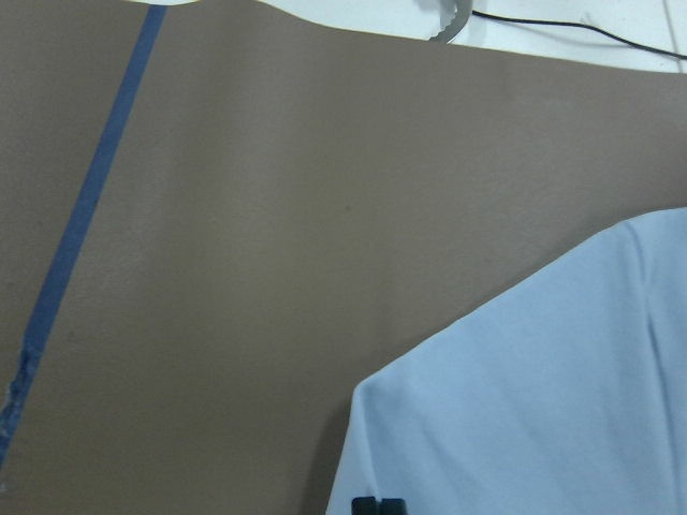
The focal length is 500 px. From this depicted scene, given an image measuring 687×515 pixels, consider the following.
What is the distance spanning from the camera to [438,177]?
252 mm

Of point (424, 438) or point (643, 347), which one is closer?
point (424, 438)

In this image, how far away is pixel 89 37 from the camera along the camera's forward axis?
0.889 feet

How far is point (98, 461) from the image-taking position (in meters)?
0.19

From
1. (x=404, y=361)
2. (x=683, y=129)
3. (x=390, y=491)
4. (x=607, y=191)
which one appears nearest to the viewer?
(x=390, y=491)

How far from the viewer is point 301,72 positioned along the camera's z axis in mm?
272

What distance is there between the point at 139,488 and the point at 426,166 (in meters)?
0.19

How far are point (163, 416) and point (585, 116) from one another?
0.858 ft

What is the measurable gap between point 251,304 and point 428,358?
80mm

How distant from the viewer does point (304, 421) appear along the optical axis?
0.656ft

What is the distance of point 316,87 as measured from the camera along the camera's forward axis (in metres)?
0.27

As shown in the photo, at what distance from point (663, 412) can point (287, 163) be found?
0.667 feet

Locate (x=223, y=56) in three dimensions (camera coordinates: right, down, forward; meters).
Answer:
(-0.066, -0.112, 0.273)

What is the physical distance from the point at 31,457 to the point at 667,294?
28.0 cm

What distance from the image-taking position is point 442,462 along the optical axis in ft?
0.65

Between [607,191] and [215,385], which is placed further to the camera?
[607,191]

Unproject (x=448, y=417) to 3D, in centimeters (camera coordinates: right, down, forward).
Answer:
(4.3, 6.5, 20.5)

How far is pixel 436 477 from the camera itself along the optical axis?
0.641 feet

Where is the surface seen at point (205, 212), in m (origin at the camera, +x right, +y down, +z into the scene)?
(-0.065, -0.022, 0.234)

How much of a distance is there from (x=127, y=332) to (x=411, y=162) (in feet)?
0.51

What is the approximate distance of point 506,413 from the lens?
208 millimetres

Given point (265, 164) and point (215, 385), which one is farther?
point (265, 164)

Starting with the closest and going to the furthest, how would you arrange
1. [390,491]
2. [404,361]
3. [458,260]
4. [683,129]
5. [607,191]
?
[390,491], [404,361], [458,260], [607,191], [683,129]
